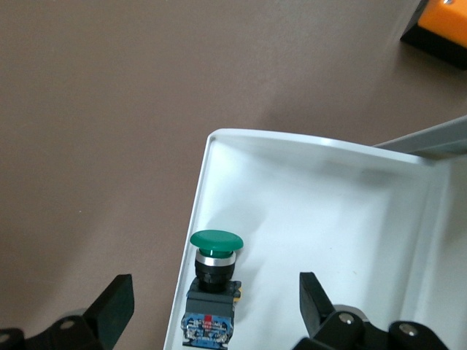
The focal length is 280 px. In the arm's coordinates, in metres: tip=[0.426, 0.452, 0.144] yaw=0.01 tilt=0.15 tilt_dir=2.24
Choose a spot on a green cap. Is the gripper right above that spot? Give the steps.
Green cap: at (216, 243)
Where the gripper would land: (222, 264)
Error right in the picture ≈ -0.005 m
Error up in the picture ≈ 0.014 m
Picture right, in the arm's axes = (cos(yaw), sin(yaw)) = (cos(0.01), sin(0.01)) = (1.000, 0.010)
Picture up, in the arm's axes = (-sin(yaw), cos(yaw)) = (-0.010, 1.000)
Move = error right * picture right + error up * picture up = -0.005 * (1.000, 0.010) + 0.014 * (-0.010, 1.000) = (-0.005, 0.014) m
Target = tip + move = (0.426, 0.452) + (-0.005, 0.014) = (0.421, 0.466) m
Length of the move = sqrt((-0.005)^2 + 0.014^2) = 0.015 m
Lined up (within 0.02 m)? 0.015 < 0.02, so yes
